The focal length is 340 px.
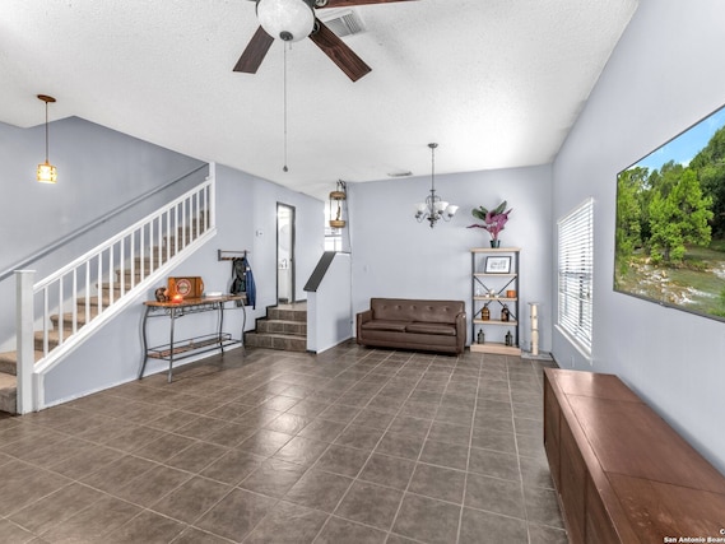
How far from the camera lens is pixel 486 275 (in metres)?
5.74

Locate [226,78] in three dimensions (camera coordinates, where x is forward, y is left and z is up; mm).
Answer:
(3024, 1209, 1720)

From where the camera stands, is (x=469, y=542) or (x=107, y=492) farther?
(x=107, y=492)

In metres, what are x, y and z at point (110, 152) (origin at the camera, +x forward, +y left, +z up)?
(4.97, 3.67, 1.74)

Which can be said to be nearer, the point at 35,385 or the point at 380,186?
the point at 35,385

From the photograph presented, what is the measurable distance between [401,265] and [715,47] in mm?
5221

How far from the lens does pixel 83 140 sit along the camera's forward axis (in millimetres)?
4648

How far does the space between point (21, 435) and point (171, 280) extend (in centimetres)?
211

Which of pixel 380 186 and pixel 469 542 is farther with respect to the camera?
pixel 380 186

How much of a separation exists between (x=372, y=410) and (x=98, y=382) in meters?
3.17

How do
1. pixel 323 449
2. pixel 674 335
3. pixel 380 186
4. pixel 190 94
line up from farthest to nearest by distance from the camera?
pixel 380 186
pixel 190 94
pixel 323 449
pixel 674 335

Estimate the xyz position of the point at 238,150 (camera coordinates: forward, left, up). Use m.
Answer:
(4.98, 1.80, 1.77)

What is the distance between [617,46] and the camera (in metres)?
2.47

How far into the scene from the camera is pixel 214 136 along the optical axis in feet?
14.5

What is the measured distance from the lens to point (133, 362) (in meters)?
4.29

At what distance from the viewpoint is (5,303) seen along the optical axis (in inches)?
154

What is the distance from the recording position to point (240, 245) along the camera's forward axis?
607 centimetres

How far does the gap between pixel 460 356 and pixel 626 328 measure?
3281mm

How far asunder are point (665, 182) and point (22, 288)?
5.11 metres

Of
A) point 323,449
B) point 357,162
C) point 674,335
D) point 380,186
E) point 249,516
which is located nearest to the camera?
point 674,335

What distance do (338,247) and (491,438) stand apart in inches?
249

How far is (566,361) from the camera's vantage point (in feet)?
14.1

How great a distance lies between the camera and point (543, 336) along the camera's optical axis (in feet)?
18.0
